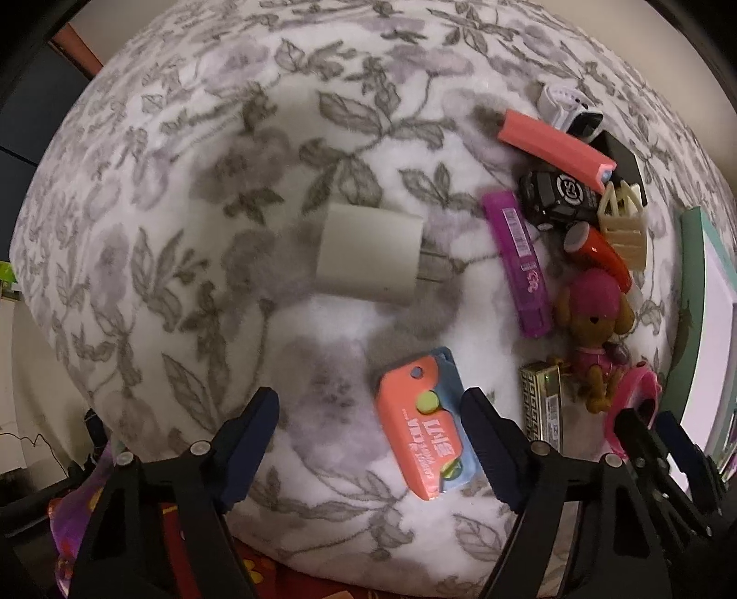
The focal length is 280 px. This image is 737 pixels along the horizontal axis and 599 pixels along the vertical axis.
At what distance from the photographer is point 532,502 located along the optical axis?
0.049m

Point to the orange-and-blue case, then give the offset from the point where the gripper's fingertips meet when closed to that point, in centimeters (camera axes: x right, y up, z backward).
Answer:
(424,422), offset (2.5, -1.1, 1.5)

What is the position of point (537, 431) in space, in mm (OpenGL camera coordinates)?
(88, -59, -118)

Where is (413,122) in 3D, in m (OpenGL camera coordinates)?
(0.028, 0.119, -0.142)

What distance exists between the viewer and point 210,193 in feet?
0.472

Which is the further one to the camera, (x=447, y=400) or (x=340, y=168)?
(x=340, y=168)

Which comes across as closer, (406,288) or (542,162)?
(406,288)

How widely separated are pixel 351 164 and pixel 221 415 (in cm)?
16.0

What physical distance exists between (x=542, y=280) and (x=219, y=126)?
0.749 feet

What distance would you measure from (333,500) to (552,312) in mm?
158

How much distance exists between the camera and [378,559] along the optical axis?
0.426 feet

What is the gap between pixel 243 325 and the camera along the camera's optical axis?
140 mm

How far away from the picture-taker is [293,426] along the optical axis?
0.450ft

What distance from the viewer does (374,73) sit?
0.144 m

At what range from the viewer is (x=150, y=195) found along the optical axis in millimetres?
146

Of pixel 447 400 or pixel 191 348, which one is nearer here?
pixel 447 400

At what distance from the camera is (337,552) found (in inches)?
5.16

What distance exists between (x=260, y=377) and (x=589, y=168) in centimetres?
20.2
